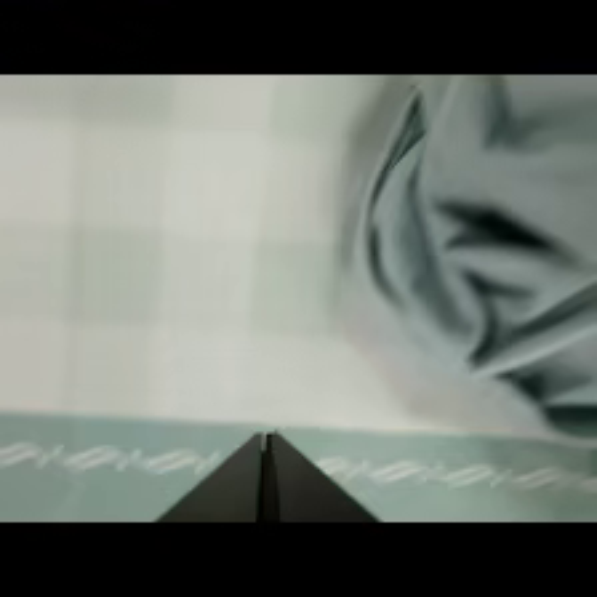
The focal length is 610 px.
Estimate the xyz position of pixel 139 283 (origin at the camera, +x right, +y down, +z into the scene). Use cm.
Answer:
(-5.5, -2.2, 28.0)

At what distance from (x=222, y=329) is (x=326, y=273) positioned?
0.055 meters

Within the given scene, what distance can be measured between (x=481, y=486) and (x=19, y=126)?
0.277 m

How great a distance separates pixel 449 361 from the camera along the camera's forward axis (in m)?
0.287

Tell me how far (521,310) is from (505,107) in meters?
0.087

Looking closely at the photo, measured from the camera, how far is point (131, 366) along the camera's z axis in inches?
11.27

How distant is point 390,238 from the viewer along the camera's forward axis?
27.0cm

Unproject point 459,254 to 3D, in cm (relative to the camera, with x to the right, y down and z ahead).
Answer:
(8.7, -3.4, 26.5)

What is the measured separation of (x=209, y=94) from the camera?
26.7 centimetres

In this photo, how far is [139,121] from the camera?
26.7 centimetres

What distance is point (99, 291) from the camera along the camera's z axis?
279 millimetres

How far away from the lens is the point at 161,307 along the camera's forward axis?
11.13 inches

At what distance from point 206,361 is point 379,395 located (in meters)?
0.086

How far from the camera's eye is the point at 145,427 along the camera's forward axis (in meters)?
0.291

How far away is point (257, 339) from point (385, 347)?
0.062 meters

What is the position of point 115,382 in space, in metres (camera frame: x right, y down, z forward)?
(-0.067, 0.024, 0.287)

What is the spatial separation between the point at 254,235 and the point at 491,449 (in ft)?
0.527

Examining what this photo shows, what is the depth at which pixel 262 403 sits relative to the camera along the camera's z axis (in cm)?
29.5
